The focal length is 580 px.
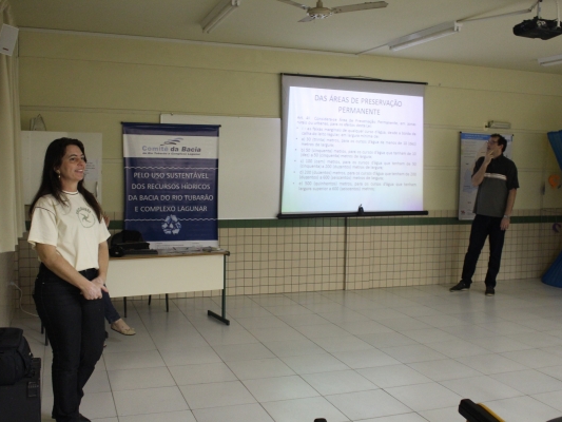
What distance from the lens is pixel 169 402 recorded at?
12.0 ft

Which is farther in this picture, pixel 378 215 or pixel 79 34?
pixel 378 215

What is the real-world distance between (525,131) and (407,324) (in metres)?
3.88

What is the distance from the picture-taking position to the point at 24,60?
5.85 meters

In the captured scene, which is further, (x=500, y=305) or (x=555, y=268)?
(x=555, y=268)

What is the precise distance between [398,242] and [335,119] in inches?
69.3

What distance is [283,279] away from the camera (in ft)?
22.6

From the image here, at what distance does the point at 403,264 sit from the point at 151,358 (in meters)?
3.93

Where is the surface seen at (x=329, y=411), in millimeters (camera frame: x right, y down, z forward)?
(296, 1225, 3555)

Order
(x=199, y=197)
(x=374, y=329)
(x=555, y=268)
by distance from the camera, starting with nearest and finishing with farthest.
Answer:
(x=374, y=329)
(x=199, y=197)
(x=555, y=268)

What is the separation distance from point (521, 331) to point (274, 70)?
3.80 metres

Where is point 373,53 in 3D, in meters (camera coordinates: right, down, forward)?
(1.10, -1.88, 6.94)

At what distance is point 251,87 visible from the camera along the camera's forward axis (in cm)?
661

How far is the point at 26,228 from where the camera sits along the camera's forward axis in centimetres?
617

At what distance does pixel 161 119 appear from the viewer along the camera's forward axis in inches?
248

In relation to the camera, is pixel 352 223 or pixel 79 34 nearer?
pixel 79 34

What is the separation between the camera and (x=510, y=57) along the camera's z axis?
699 cm

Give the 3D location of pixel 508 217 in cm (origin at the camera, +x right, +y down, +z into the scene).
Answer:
(273, 8, 699)

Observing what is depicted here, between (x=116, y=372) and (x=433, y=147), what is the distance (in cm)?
497

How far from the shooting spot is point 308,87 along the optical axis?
266 inches

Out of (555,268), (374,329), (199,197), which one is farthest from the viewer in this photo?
(555,268)

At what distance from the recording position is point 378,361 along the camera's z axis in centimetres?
450

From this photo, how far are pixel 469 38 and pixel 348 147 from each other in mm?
1798
